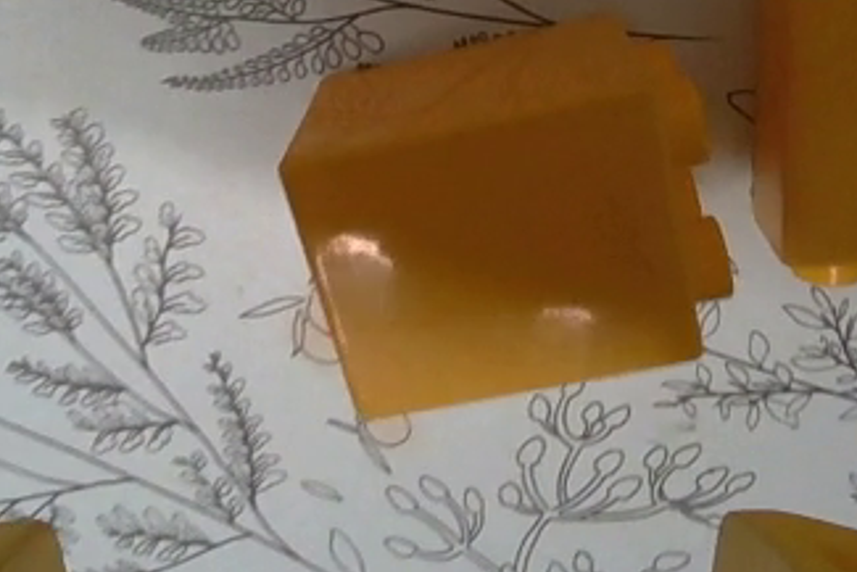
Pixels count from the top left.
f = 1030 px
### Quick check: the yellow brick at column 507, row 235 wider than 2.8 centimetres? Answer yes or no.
Yes

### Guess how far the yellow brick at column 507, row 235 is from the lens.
About 4.0 inches

